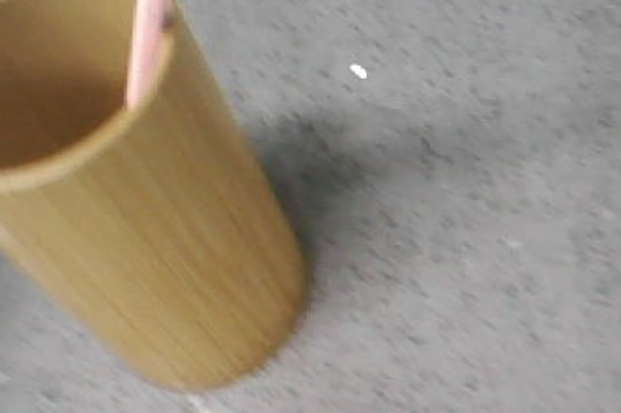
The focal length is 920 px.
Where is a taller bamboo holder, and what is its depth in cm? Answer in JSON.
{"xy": [141, 212], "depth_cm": 24.0}
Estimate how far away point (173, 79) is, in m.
0.23
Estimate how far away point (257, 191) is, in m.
0.29
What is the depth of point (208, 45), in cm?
41.5
